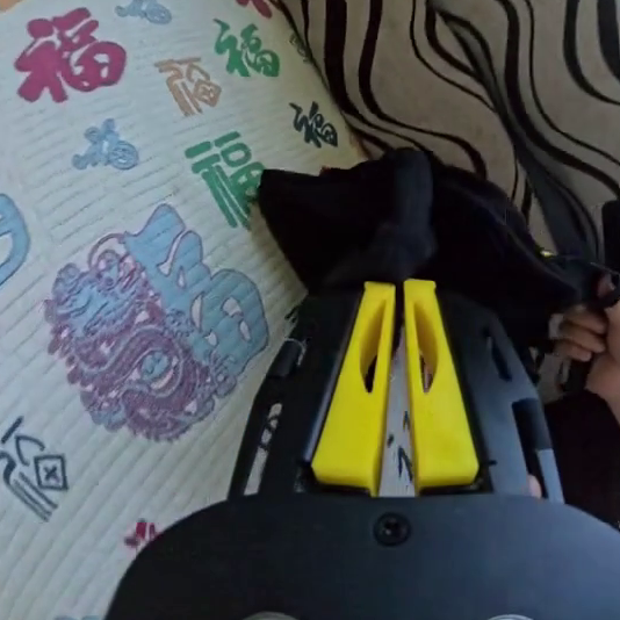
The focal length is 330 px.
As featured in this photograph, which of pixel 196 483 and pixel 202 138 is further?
pixel 202 138

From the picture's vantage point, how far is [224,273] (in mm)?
361

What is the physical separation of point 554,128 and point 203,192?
539 millimetres

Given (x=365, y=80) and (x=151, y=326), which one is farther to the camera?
(x=365, y=80)

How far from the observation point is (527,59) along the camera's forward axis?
336 millimetres

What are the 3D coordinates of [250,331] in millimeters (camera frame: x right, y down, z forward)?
(-67, 24, 368)

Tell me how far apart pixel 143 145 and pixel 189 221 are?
100 mm

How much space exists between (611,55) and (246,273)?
0.64 m

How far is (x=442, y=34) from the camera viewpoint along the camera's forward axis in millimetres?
396

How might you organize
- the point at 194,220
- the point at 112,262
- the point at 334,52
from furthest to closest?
the point at 334,52 > the point at 194,220 > the point at 112,262

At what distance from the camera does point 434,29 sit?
15.47 inches

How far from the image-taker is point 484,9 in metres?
0.33

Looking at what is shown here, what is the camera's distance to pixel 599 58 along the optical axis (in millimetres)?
261

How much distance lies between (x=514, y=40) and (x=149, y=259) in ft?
1.98

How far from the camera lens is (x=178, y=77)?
1.119 ft

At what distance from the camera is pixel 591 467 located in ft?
1.46

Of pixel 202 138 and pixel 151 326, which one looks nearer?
pixel 151 326

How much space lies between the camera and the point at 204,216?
0.35 metres

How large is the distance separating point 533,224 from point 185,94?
60.1 centimetres

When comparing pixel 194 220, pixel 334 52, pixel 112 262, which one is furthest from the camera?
pixel 334 52

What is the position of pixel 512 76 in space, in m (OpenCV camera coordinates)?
(0.309, -0.385, 0.369)

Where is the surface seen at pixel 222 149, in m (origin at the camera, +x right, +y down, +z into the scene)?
(-0.119, -0.194, 0.378)

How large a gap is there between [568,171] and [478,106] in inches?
7.75
